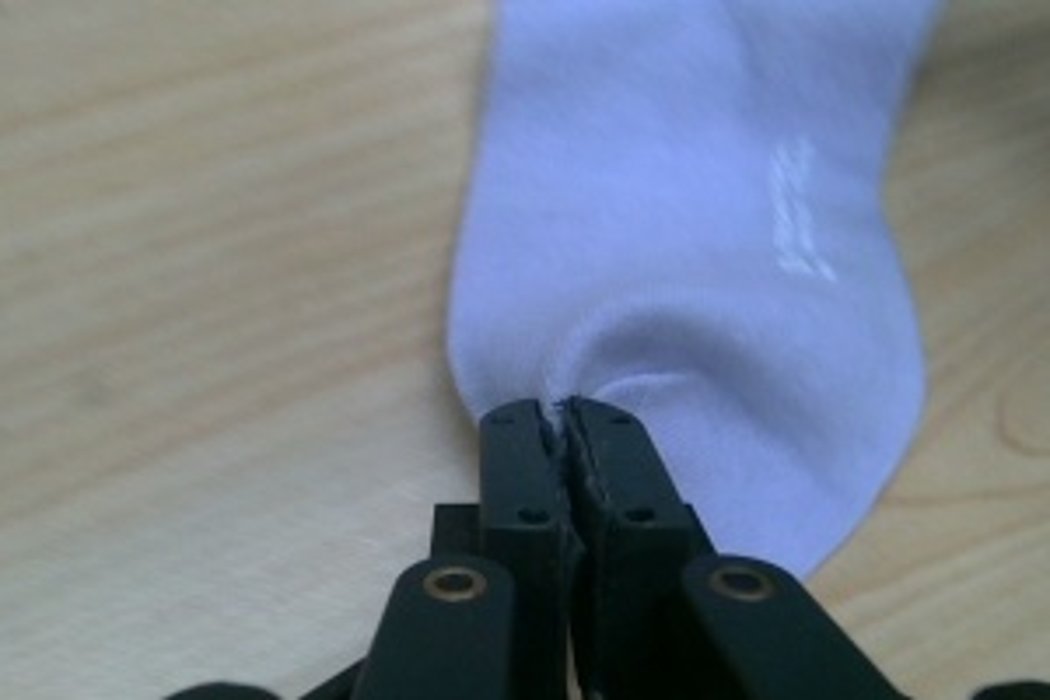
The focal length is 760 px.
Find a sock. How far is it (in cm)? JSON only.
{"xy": [680, 288], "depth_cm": 11.7}
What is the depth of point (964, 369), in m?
0.138
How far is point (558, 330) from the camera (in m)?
0.116
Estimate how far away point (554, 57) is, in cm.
14.6
